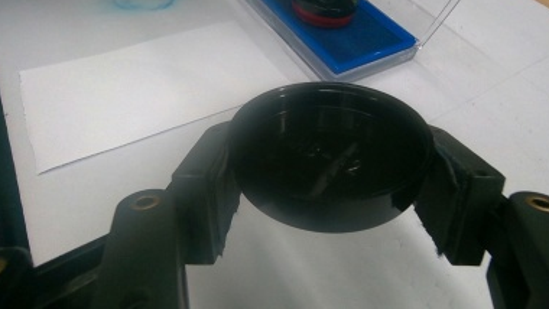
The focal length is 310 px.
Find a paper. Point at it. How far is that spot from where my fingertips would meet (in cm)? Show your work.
Where the fingertips would meet: at (321, 159), depth ≈ 11.2 cm
Paper: at (111, 97), depth ≈ 18.9 cm
Ahead = object depth − fingertip depth = 18.9 − 11.2 = 7.7 cm
Right of the fingertips ≈ -12.1 cm
Down from the fingertips ≈ -3.2 cm
Straight-line distance = √(ahead² + right² + down²) = √(7.7² + (-12.1)² + (-3.2)²) = 14.7 cm
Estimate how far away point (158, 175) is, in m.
0.162
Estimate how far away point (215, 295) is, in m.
0.132
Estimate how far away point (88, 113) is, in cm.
18.1
